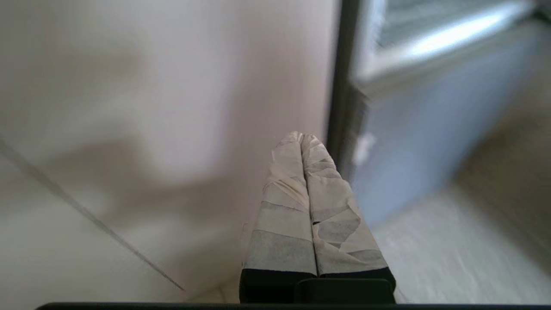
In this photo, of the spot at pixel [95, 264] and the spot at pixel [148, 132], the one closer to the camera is the spot at pixel [148, 132].
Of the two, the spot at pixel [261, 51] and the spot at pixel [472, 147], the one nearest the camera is the spot at pixel [261, 51].
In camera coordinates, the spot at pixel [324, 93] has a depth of 23 inches.
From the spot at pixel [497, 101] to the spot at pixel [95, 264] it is 45 inches.
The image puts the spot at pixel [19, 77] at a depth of 13 inches.
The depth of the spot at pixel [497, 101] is 32 inches.
